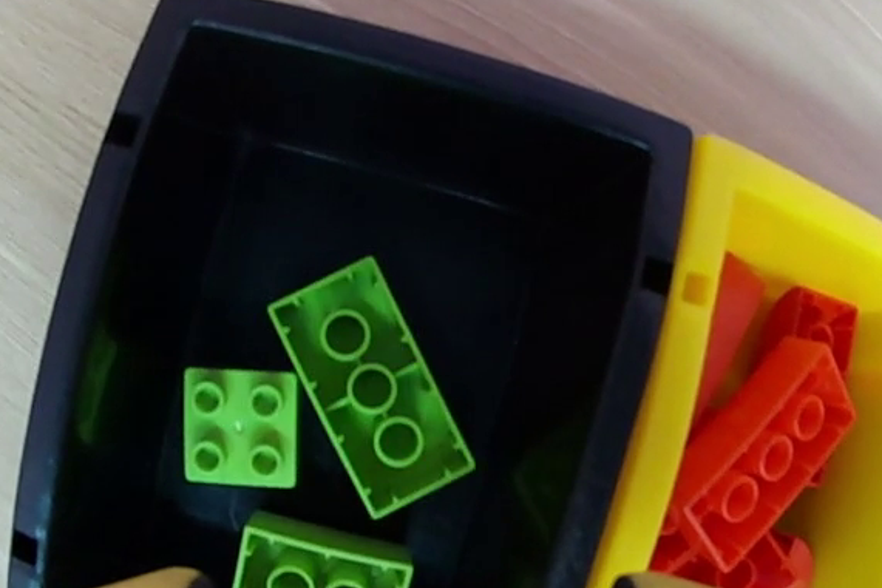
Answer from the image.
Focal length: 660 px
What would a ruler say the green lego @ (352, 349) is, lengthwise in cm? Tell me briefly. -> Roughly 6.4 centimeters.
Let's figure out how wide the green lego @ (352, 349) is. Use cm. Tell me briefly. -> Approximately 3.1 centimeters.
distance from the green lego @ (352, 349) to the yellow bin @ (871, 522) in cm? Tell me briefly. -> Somewhere around 17.4 centimeters.
